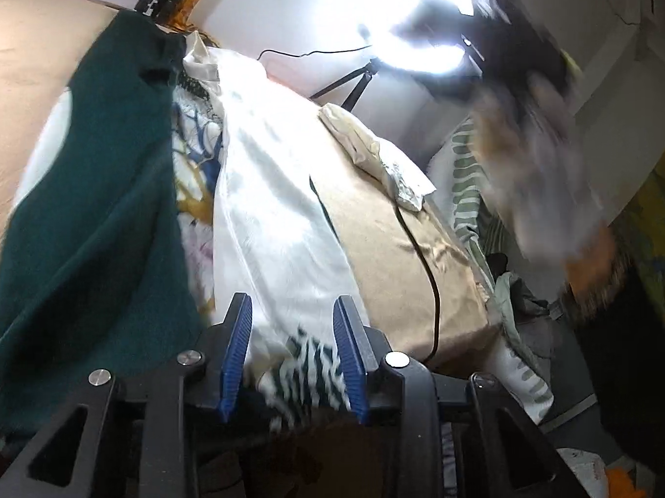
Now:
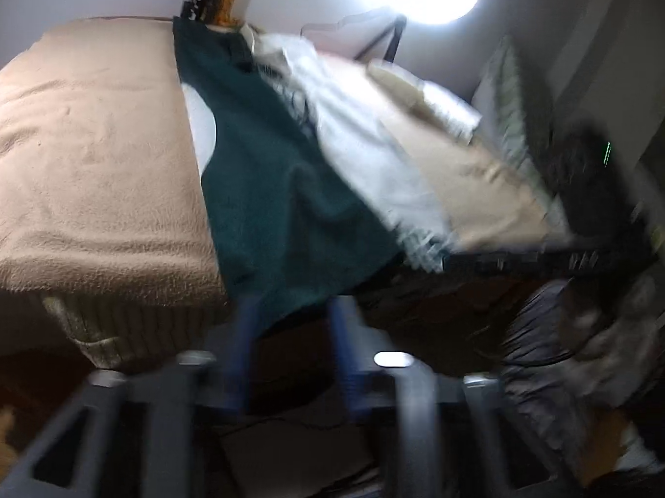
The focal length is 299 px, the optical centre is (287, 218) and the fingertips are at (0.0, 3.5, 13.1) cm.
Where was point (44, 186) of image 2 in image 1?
out of view
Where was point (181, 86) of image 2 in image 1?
[63, 88]
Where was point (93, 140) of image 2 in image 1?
out of view
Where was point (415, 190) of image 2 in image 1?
[330, 281]
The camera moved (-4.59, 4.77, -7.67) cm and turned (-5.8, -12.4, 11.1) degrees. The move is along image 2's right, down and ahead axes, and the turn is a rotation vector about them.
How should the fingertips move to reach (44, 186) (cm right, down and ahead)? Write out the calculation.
In image 1: out of view, so can't triangulate
Estimated depth ≈ 15.9 cm
Right of the camera ≈ -17.2 cm
Down from the camera ≈ -2.2 cm
Offset = (right, down, depth) − fingertips = (-17.2, -2.2, 15.9) − (0.0, 3.5, 13.1) = (-17.2, -5.7, 2.8) cm
Between the fingers? no
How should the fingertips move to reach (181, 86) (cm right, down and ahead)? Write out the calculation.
In image 1: (63, 88)
Lens distortion: too large to triangulate
Estimated depth ≈ 29.3 cm
Right of the camera ≈ -11.7 cm
Down from the camera ≈ -14.6 cm
Offset = (right, down, depth) − fingertips = (-11.7, -14.6, 29.3) − (0.0, 3.5, 13.1) = (-11.7, -18.1, 16.2) cm
Between the fingers? no
